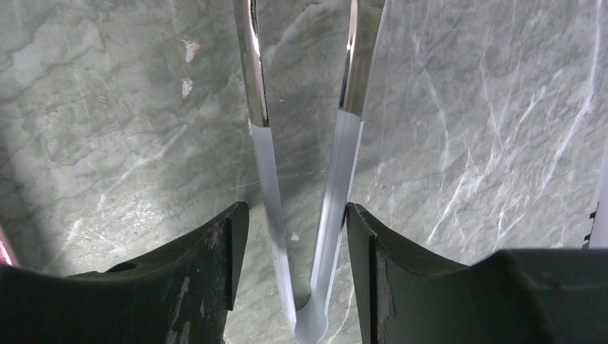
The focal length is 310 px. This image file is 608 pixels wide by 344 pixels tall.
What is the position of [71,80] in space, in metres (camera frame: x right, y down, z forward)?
(-0.087, -0.033, 0.113)

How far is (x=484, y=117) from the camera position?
189mm

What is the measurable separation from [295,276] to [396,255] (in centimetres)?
11.3

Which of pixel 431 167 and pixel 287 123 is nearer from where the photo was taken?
pixel 287 123

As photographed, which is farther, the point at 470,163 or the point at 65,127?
the point at 470,163

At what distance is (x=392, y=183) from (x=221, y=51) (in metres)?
0.116

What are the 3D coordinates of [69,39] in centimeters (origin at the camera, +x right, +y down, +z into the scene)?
(-8.4, -4.6, 10.8)

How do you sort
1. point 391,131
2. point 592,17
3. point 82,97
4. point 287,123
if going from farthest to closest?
point 592,17 → point 391,131 → point 287,123 → point 82,97

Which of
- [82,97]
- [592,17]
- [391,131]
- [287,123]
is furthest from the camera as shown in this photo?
[592,17]

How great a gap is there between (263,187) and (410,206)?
97mm

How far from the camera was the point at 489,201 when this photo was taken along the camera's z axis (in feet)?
0.724

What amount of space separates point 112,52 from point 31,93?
3.1cm

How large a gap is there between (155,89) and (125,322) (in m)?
0.095

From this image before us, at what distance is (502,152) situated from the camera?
0.206 metres

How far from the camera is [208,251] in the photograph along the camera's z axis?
3.69 inches

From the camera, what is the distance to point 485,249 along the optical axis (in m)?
0.240

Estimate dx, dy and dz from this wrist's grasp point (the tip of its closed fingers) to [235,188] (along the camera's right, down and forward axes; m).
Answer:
(-0.030, -0.010, 0.001)

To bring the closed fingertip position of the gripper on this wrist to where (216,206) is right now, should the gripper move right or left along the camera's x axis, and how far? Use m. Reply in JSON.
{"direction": "left", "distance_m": 0.039}

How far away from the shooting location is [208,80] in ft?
0.421

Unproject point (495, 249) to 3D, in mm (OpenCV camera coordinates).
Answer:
(148, 62, 245)

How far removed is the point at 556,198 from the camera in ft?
0.816

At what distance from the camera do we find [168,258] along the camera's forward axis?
8.3 centimetres

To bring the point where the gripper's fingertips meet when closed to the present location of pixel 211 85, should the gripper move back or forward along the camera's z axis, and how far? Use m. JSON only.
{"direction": "back", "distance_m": 0.020}

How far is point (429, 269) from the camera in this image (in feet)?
0.225

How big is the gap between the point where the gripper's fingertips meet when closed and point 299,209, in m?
0.018

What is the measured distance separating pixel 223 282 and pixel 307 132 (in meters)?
0.078

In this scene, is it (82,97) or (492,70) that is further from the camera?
(492,70)
